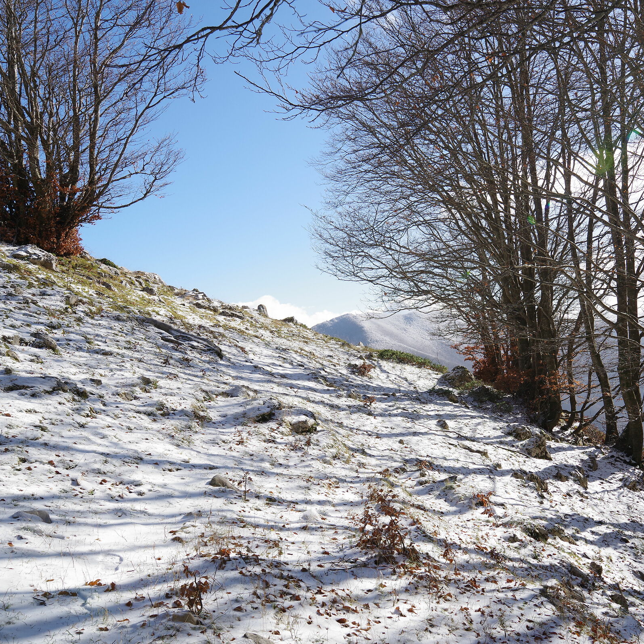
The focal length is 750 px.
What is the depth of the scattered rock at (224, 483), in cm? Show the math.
Endpoints: (207, 484), (238, 489)
Actual span ≈ 26.5 cm
Apparent span = √((238 − 207)² + (489 − 484)²) = 31 px
Distance = focal length × actual span / apparent span = 750 × 26.5 / 31 = 641.1 cm
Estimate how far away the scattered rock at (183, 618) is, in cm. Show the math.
Endpoints: (169, 617), (200, 622)
Actual span ≈ 15.8 cm
Apparent span = √((200 − 169)² + (622 − 617)²) = 31 px
Distance = focal length × actual span / apparent span = 750 × 15.8 / 31 = 382.3 cm
